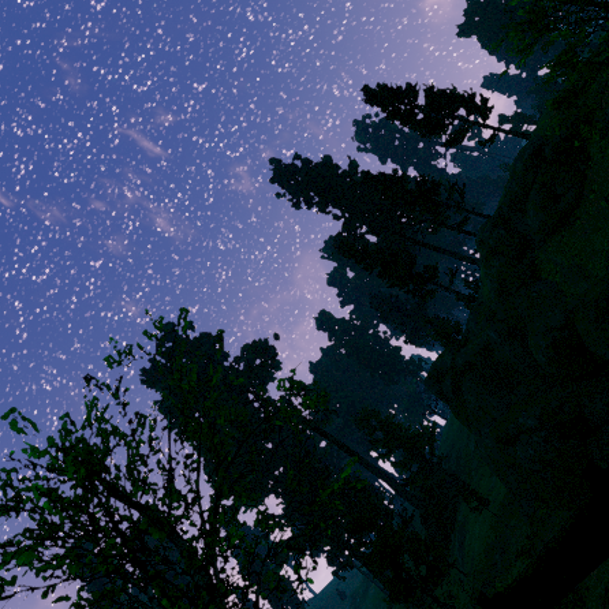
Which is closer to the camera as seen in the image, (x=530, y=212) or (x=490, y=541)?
(x=530, y=212)

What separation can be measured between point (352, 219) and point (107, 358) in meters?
57.6

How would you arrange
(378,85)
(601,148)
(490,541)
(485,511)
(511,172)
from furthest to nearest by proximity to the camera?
(485,511) > (378,85) > (490,541) > (511,172) > (601,148)

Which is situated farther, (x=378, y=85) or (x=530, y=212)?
(x=378, y=85)

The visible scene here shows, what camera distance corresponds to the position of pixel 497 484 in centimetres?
4919

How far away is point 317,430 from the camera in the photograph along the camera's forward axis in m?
73.3

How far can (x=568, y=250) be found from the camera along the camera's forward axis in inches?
1241

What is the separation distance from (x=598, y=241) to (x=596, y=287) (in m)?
4.59

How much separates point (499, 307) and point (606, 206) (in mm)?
11415

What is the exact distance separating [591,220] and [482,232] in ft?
27.9

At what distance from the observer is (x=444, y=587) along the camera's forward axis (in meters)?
57.4

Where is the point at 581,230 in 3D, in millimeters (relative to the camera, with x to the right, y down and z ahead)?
(17834, -4967, 30290)

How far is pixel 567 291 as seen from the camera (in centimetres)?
3233

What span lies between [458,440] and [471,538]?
22.6 metres

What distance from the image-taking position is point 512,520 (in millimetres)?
37104

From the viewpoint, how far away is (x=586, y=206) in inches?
1166

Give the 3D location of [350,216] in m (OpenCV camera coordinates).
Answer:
(6.89, -14.20, 70.11)

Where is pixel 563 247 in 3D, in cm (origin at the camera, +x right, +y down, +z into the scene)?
(1761, -402, 3191)

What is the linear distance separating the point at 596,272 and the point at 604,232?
8.42 feet

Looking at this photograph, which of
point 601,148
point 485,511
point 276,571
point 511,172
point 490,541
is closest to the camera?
point 601,148

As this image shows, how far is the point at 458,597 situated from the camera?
51863 millimetres

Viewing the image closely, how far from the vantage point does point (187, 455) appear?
14.9 m
